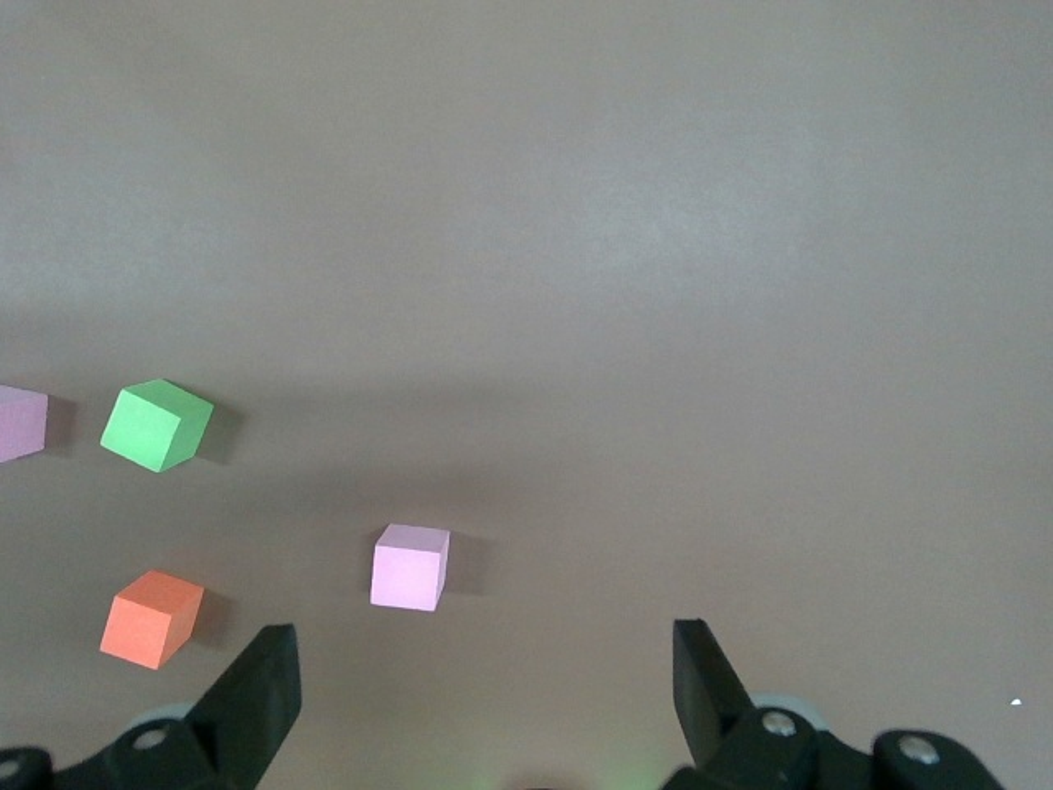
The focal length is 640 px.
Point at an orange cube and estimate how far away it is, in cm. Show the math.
Position in the image: (152, 618)
Edges: (112, 606), (190, 632)
Apparent size = √((190 − 112)² + (632 − 606)²) = 82 px
True size ≈ 8.0 cm
Distance = focal length × true size ÷ apparent size = 640 × 8.0 ÷ 82 = 62.4 cm
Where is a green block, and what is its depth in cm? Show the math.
Position in the image: (155, 425)
Edges: (138, 465), (175, 386)
Apparent size = √((175 − 138)² + (465 − 386)²) = 87 px
True size ≈ 8.2 cm
Distance = focal length × true size ÷ apparent size = 640 × 8.2 ÷ 87 = 60.3 cm
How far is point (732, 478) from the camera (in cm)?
62.8
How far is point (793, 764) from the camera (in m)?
0.095
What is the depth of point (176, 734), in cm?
10.3
